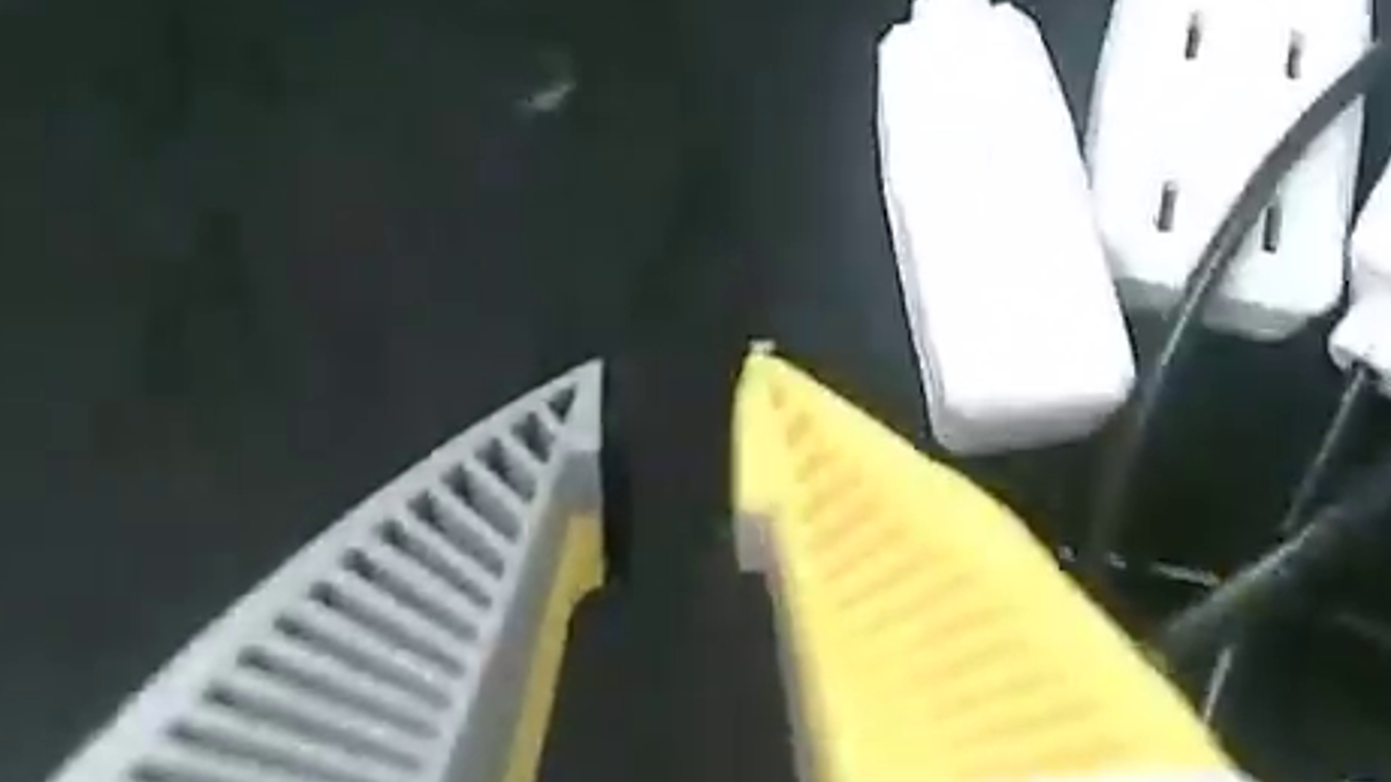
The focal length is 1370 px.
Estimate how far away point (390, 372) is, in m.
0.176
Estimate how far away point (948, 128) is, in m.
0.151
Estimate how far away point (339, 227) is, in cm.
18.2
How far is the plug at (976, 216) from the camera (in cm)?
14.7
